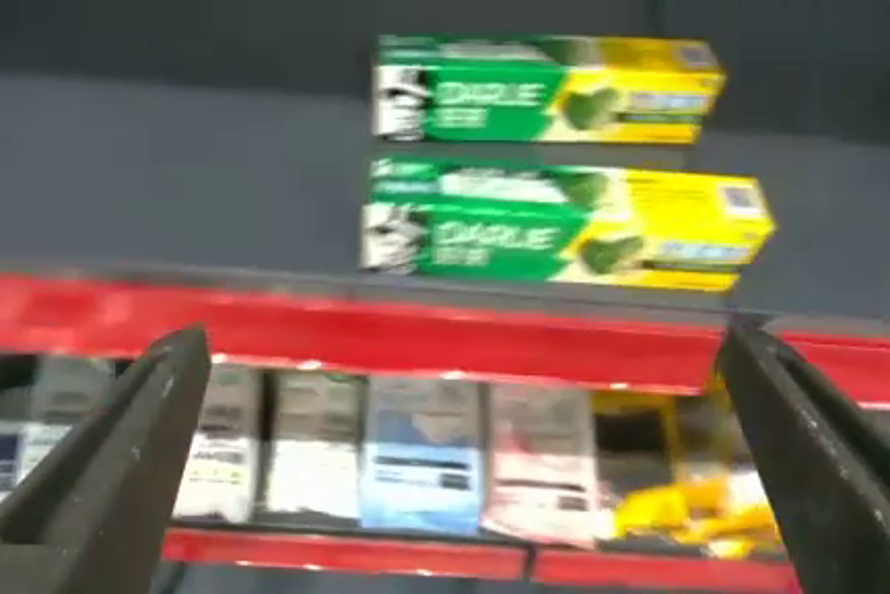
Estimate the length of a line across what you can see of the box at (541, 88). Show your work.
Actual size ≈ 18.6 cm
Opposite edges: (376, 86), (718, 91)
Apparent size = √((718 - 376)² + (91 - 86)²) = 342 px
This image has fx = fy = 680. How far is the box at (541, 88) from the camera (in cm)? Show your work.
Depth = focal length × actual size / apparent size = 680 × 18.6 / 342 = 37.0 cm
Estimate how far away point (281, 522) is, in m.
0.686
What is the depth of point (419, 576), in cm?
105.2
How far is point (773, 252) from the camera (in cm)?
35.2
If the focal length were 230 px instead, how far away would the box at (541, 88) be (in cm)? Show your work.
Depth = focal length × actual size / apparent size = 230 × 18.6 / 342 = 12.5 cm
